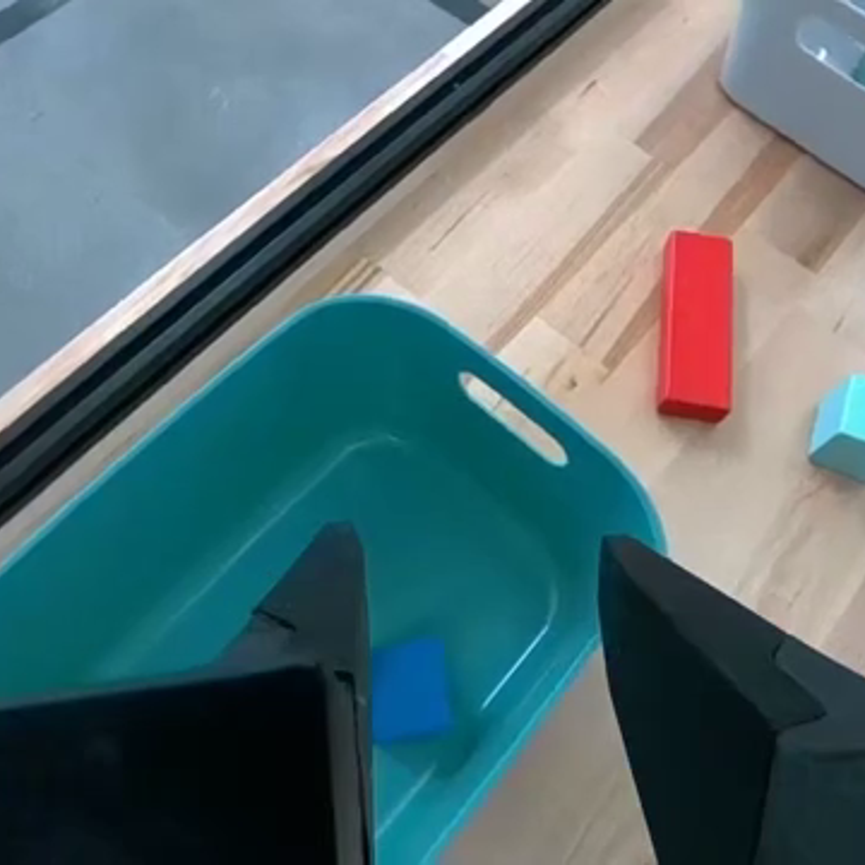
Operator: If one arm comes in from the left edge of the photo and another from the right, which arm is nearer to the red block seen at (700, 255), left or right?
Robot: right
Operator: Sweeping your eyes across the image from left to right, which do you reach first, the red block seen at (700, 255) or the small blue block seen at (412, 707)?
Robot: the small blue block
